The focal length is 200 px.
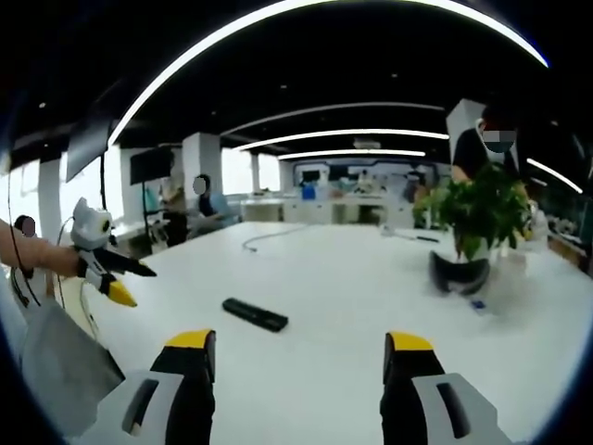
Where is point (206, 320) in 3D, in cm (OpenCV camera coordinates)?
(-18.1, 16.2, 33.5)

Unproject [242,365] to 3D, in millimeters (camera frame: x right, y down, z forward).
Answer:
(-80, 185, 234)

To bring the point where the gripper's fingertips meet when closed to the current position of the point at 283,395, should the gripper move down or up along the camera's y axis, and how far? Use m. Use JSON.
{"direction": "down", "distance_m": 0.139}

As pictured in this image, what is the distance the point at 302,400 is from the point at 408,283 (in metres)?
0.384

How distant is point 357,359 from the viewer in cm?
23.7

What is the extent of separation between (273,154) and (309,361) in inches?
232.22

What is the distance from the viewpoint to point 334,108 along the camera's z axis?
9.981 feet

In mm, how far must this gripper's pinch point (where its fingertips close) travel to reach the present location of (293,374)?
160

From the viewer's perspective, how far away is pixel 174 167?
3.473m

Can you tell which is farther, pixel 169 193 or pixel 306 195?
pixel 306 195

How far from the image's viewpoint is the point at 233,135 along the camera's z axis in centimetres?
416.8

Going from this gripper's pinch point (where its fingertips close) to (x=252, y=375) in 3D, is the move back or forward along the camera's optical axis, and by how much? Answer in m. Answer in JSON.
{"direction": "forward", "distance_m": 0.091}

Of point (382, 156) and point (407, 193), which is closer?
point (407, 193)

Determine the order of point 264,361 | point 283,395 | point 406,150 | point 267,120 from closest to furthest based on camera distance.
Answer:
point 283,395, point 264,361, point 267,120, point 406,150

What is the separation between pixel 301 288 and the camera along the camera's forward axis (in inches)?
17.99

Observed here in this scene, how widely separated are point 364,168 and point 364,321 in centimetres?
546.7

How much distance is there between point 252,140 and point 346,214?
126.00 inches

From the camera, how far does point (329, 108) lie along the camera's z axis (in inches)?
118.96

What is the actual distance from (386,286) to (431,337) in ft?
0.633

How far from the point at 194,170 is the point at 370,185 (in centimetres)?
388.4

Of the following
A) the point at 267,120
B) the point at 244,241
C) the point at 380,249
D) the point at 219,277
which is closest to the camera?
the point at 219,277

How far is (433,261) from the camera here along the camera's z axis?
1.276ft

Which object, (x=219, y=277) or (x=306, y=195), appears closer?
(x=219, y=277)

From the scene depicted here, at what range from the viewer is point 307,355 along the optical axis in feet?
0.837

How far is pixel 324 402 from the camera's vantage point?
0.563 ft

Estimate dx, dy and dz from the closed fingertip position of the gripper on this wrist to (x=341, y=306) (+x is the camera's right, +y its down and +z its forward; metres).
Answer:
(0.078, 0.083, 0.247)

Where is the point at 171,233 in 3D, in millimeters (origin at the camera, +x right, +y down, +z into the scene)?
(-1628, -69, 2169)
